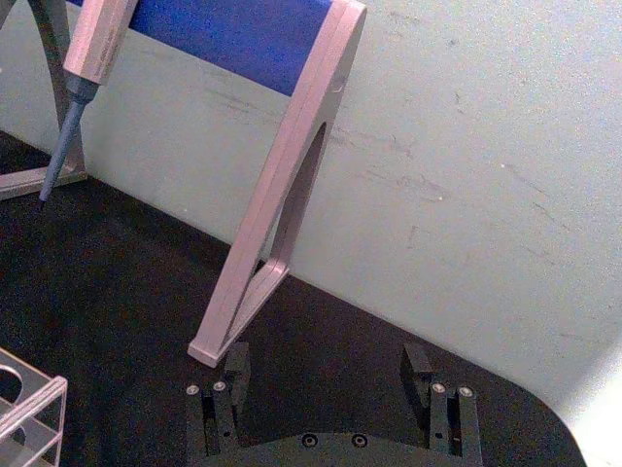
The rack located at (29, 401) is at a depth of 0.161 m.
The rack located at (29, 401) and the surface at (269, 216) are 0.166 m apart.
As the crow flies, the surface at (589, 197) to the surface at (378, 96) is 0.215 m.
In this image, the surface at (165, 77) is behind the surface at (161, 443) by roughly 0.183 m.
Seen from the camera, of the surface at (524, 203) and the surface at (269, 216) the further one is the surface at (524, 203).
